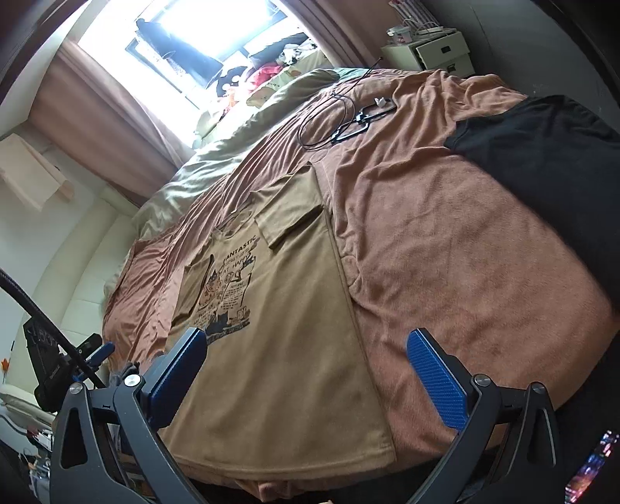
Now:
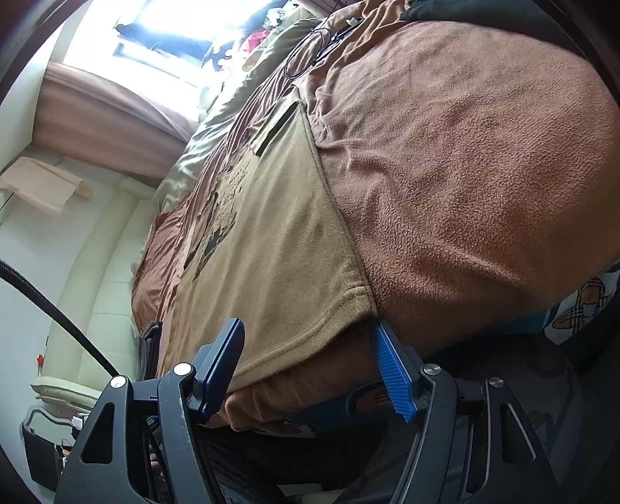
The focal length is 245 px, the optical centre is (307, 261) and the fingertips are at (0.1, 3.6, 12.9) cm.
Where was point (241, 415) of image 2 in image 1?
[271, 493]
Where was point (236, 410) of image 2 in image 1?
[268, 491]
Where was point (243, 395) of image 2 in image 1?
[279, 484]
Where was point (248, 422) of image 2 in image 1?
[276, 496]
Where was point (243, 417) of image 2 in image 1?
[273, 494]
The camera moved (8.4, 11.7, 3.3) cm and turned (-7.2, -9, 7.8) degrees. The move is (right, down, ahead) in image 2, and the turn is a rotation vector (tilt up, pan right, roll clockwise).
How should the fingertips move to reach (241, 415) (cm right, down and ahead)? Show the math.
Match in image 1: (271, 493)
Lens distortion: too large to triangulate
Estimated depth ~ 16.8 cm
Right of the camera ~ -5.5 cm
Down from the camera ~ 12.8 cm
Offset = (right, down, depth) - fingertips = (-5.5, 12.8, 16.8) - (0.1, 3.6, 12.9) = (-5.6, 9.2, 3.9) cm
Between the fingers? no
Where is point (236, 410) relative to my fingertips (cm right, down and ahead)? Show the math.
Match in image 1: (268, 491)
Lens distortion: too large to triangulate
Estimated depth ~ 16.8 cm
Right of the camera ~ -5.9 cm
Down from the camera ~ 12.3 cm
Offset = (right, down, depth) - fingertips = (-5.9, 12.3, 16.8) - (0.1, 3.6, 12.9) = (-6.0, 8.7, 3.9) cm
Between the fingers? no
